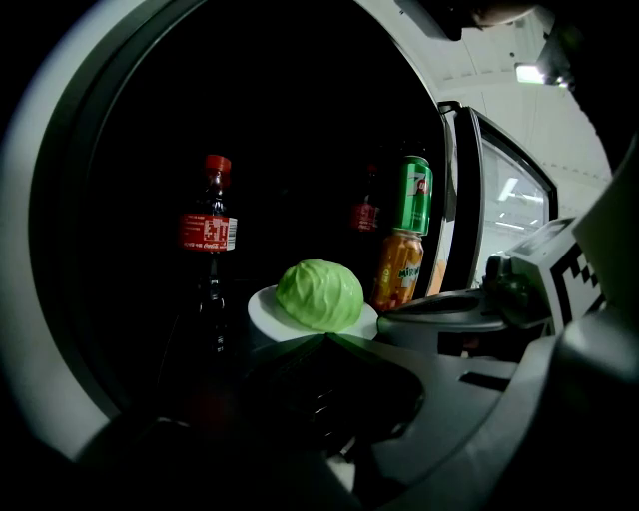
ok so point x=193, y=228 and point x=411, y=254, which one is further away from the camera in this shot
point x=411, y=254

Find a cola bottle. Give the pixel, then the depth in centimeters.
x=207, y=231, 10.1 cm

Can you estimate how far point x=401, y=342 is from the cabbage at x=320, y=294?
9.0 cm

